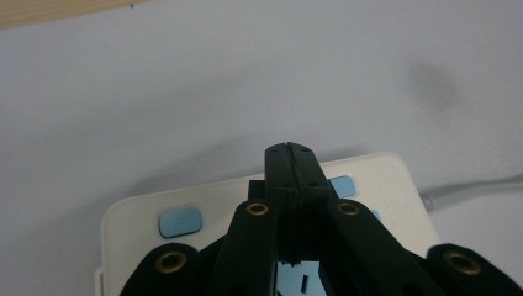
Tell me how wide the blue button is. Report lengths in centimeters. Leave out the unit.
1.2
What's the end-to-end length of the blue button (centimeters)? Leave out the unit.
1.9
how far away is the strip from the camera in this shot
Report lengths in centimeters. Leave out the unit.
15.2
